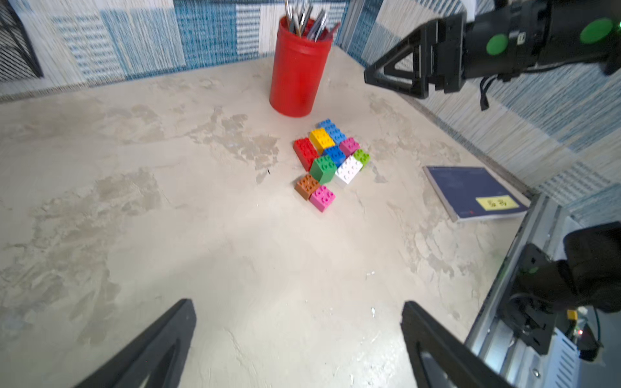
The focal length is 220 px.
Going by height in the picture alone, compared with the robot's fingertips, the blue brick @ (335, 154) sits higher.
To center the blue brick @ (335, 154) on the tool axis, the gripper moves 6.2 cm to the right and 4.1 cm down.
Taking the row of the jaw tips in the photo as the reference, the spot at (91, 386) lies below it.
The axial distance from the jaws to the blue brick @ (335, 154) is 32.1 cm.
